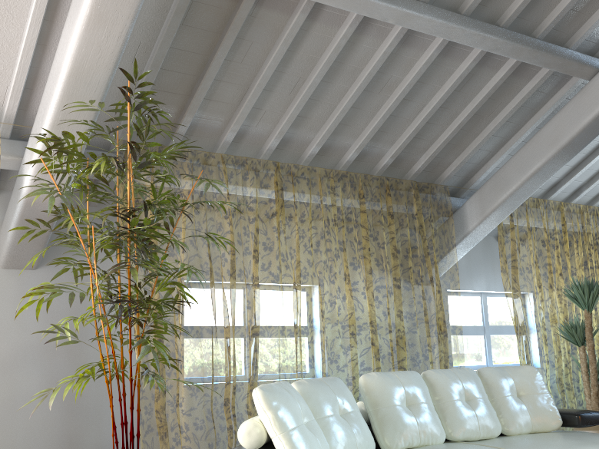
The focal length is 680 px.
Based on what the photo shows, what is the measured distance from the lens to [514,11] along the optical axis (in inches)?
211

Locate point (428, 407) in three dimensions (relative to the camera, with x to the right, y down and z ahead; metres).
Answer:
(0.73, 1.03, 3.88)

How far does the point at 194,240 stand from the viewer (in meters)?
10.1

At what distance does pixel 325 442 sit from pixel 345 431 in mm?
294

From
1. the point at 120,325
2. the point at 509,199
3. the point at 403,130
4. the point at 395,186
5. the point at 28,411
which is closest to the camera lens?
the point at 120,325

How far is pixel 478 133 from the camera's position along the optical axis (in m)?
6.68

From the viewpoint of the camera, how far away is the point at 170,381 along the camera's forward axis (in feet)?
33.8

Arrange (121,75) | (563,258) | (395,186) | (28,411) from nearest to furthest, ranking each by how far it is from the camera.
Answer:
(121,75)
(28,411)
(395,186)
(563,258)

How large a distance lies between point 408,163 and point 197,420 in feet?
17.4

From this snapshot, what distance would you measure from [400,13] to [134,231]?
98.7 inches

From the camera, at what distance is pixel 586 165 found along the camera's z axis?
7648mm

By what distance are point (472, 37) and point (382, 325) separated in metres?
6.76

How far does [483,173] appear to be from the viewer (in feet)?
23.6

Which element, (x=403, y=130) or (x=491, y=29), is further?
(x=403, y=130)

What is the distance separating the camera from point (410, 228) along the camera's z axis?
12.2m

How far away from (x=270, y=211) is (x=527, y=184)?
5146 millimetres

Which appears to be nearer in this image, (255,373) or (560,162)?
(560,162)

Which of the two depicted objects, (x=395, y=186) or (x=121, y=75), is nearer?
(x=121, y=75)

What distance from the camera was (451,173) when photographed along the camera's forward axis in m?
7.01

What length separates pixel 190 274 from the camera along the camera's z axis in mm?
3731

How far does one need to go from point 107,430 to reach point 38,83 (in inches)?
112

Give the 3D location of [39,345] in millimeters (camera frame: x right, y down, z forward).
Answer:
(-2092, 977, 5427)

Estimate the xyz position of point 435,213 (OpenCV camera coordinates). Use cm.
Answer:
(233, -19, 1174)
